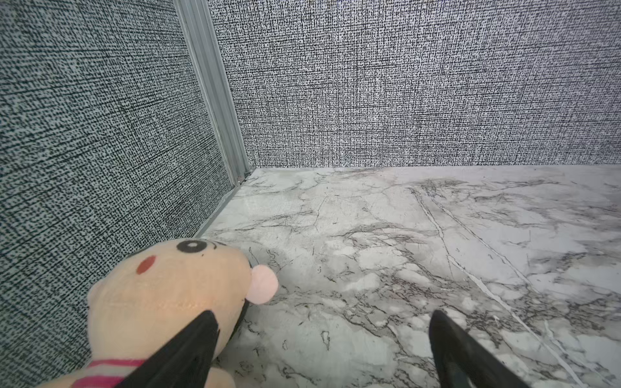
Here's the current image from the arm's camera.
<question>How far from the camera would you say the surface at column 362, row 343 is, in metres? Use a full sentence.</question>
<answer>The z-distance from the camera to the surface at column 362, row 343 is 0.198 metres.</answer>
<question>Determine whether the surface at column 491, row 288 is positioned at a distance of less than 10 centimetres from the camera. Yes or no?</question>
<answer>no</answer>
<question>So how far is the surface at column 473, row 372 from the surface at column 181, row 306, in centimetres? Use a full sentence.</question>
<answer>Between the surface at column 473, row 372 and the surface at column 181, row 306, the distance is 17.3 centimetres.</answer>
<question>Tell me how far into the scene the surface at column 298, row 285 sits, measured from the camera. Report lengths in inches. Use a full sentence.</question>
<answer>The surface at column 298, row 285 has a depth from the camera of 9.9 inches.</answer>
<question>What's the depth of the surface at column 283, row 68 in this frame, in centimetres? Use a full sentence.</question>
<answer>The depth of the surface at column 283, row 68 is 44.2 centimetres.</answer>
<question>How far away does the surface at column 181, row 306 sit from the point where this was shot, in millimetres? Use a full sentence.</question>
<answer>From the lens, the surface at column 181, row 306 is about 155 millimetres away.</answer>
